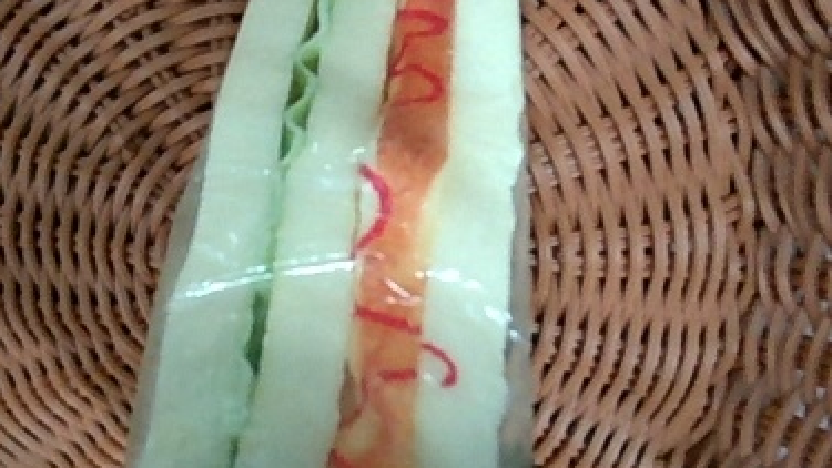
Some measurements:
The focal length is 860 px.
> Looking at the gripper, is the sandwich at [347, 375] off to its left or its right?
Right
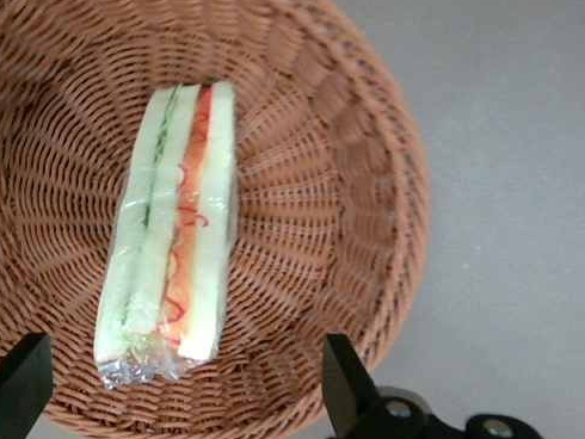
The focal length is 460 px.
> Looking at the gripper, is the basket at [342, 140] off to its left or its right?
Right
